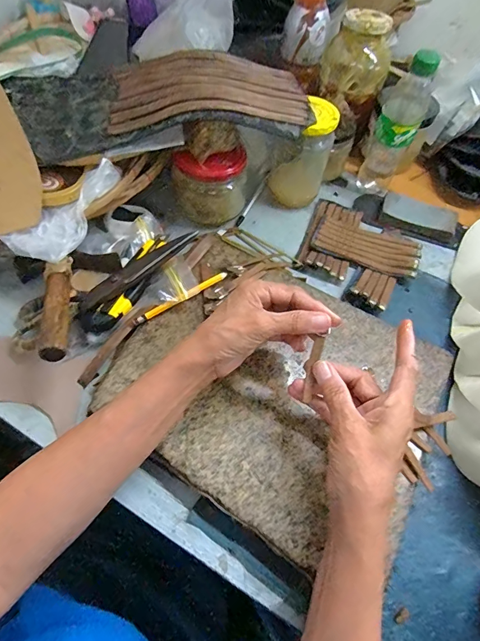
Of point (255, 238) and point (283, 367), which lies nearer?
point (283, 367)

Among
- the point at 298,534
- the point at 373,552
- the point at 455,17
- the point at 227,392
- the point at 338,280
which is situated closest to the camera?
the point at 373,552

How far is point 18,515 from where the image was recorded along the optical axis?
0.283 m

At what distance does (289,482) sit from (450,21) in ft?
5.062

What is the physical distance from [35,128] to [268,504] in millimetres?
449

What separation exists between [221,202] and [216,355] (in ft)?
0.824

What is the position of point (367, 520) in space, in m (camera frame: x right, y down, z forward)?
(0.088, 0.137, 0.266)

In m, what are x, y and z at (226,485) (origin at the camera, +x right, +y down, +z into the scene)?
(-0.011, 0.143, 0.337)

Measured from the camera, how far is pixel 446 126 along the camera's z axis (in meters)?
0.579

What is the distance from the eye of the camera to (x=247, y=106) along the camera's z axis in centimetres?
42.6

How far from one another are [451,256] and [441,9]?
3.904 feet

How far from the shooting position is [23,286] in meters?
0.452

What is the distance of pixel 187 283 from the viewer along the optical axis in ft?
1.466

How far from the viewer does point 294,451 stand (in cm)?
35.7

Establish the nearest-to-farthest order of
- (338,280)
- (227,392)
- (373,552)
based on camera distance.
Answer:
(373,552), (227,392), (338,280)

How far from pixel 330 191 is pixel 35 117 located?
1.300 feet

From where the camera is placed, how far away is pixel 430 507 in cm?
36.4

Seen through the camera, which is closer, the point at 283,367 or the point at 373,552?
the point at 373,552

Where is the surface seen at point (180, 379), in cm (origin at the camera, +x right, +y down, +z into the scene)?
(-4.9, 4.9, 32.4)

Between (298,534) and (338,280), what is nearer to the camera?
(298,534)

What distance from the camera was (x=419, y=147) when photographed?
0.607 m

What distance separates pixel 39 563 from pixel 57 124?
421 millimetres

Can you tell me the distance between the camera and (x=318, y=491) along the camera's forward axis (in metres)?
0.340
